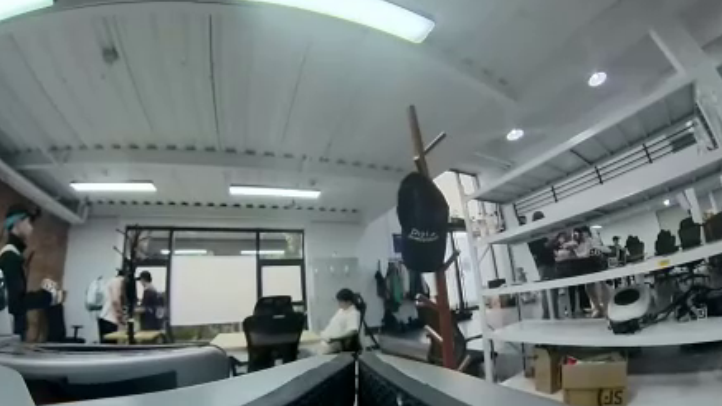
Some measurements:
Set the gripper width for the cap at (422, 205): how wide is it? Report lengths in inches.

Looks like 4.9 inches.

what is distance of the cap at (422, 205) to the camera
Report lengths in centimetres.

I'd estimate 63.5 centimetres.

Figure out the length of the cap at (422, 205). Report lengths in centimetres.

It's 25.8 centimetres long.

